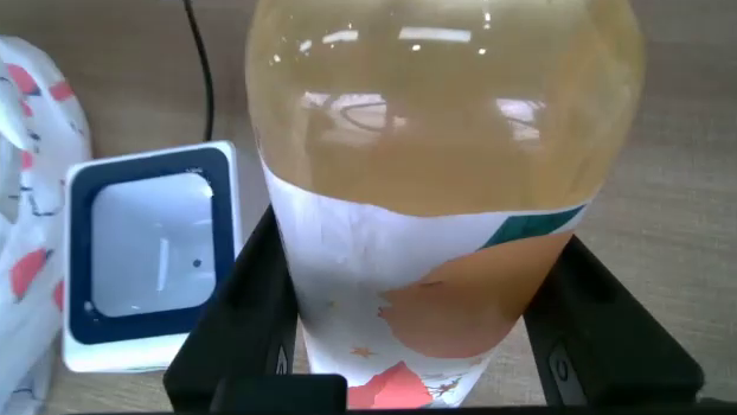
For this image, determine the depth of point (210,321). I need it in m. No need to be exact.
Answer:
0.08 meters
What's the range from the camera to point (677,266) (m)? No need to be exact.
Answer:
0.22 meters
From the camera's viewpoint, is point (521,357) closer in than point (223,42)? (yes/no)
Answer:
Yes
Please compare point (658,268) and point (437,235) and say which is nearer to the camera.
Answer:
Point (437,235)
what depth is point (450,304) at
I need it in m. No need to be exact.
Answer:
0.08 meters
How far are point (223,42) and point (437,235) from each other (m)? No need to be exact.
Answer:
0.30 meters
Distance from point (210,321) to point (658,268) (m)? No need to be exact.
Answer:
0.25 meters
